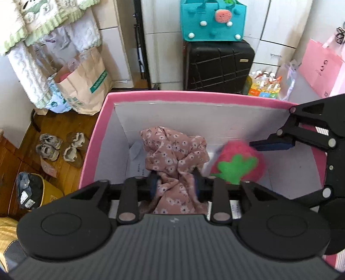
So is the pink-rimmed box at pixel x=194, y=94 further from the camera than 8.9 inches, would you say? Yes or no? no
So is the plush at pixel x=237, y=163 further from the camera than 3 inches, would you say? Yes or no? yes
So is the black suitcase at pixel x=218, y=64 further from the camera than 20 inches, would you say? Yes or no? yes
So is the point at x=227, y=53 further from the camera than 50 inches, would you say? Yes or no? no
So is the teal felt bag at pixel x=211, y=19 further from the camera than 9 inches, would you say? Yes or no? yes
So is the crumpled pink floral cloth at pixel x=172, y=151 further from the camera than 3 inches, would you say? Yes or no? yes
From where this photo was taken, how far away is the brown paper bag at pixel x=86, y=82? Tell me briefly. 29.7 inches or so.
